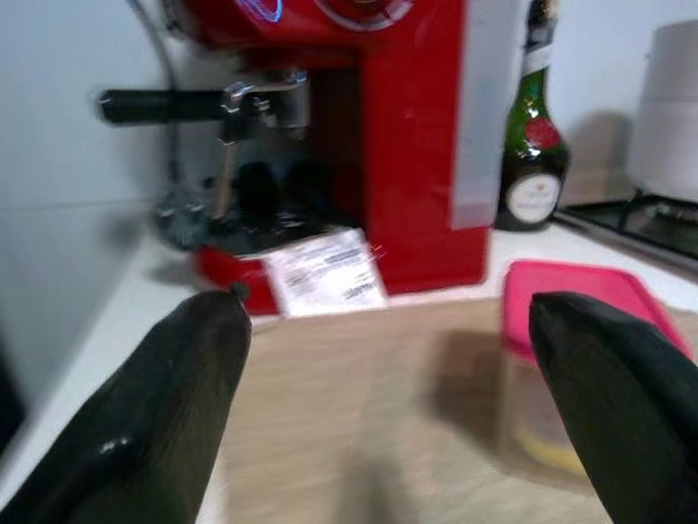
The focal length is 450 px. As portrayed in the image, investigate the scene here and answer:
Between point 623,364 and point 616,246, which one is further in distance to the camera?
point 616,246

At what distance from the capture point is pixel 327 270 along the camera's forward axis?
330mm

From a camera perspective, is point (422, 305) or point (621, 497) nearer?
point (621, 497)

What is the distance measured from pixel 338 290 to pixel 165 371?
0.267m

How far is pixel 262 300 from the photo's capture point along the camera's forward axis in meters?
0.326

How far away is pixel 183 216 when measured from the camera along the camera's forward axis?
336mm

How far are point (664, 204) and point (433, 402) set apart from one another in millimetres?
424

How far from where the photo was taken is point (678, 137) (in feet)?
1.415

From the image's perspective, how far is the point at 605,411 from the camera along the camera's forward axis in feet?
0.240

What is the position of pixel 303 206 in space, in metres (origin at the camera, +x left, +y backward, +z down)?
(0.048, -0.434, -0.055)

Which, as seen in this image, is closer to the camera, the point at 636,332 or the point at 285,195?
the point at 636,332

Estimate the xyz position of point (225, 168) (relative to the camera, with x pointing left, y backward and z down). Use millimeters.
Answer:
(89, -310, -66)

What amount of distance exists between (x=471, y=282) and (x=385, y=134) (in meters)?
0.148

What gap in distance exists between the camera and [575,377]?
3.25 inches

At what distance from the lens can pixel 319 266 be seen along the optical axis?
0.329m

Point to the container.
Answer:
(532, 406)

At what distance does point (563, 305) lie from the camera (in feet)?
0.289

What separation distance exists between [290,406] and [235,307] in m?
0.159
